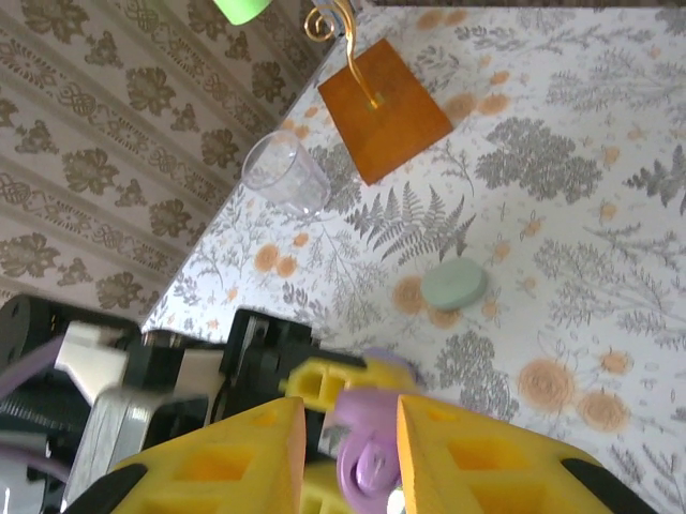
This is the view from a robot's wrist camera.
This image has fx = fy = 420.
The distance from the camera to the spot at pixel x=343, y=229 is 510 millimeters.
Given the spot at pixel x=637, y=317 and the spot at pixel x=177, y=435, the farther one from the lens is the spot at pixel x=637, y=317.
Along the camera's viewing axis, the spot at pixel x=435, y=290 is 390 millimeters out.
The spot at pixel x=523, y=498 lies at roughly 59 millimeters from the camera.
Measured in 3D, the distance from the spot at pixel x=149, y=161 to the spot at pixel x=523, y=498 is 676 millimeters.
The real-world distance between the spot at pixel x=637, y=317 and the spot at pixel x=177, y=435 is approximately 337 millimeters.
The scene depth at the spot at pixel x=180, y=91 is 618 millimeters.
